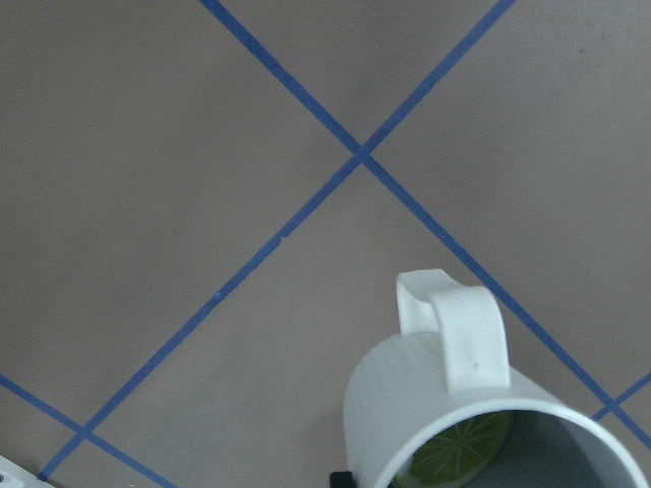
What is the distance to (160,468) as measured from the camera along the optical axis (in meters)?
0.503

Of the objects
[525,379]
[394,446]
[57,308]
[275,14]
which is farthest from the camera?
[57,308]

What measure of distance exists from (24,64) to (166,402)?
1.077 ft

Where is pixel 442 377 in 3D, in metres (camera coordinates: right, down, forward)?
(0.037, 0.042, 0.151)

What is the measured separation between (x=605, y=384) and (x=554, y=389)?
5.6cm

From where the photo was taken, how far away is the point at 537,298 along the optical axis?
1.513 feet

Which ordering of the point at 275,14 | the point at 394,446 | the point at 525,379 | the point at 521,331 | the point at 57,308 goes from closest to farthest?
the point at 394,446
the point at 525,379
the point at 275,14
the point at 57,308
the point at 521,331

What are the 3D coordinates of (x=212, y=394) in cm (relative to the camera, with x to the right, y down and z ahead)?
(-11.5, 15.0, 47.6)

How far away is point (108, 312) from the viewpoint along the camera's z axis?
1.448 feet

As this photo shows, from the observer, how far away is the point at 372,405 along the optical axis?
0.546 ft

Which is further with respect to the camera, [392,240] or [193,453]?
[193,453]

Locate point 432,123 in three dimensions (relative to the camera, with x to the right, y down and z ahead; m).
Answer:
(0.091, -0.104, 0.401)

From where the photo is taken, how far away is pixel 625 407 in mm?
511

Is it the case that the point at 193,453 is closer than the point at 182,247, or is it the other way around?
the point at 182,247

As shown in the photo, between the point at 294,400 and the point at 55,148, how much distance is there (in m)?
0.321

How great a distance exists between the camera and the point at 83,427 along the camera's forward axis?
0.480 m

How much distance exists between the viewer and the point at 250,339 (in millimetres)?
458

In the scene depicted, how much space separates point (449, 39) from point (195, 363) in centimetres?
37.2

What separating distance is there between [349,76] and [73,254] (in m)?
0.287

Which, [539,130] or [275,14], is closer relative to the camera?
[275,14]

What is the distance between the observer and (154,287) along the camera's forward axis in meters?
0.436

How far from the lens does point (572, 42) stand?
386 mm

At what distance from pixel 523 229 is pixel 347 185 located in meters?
0.170
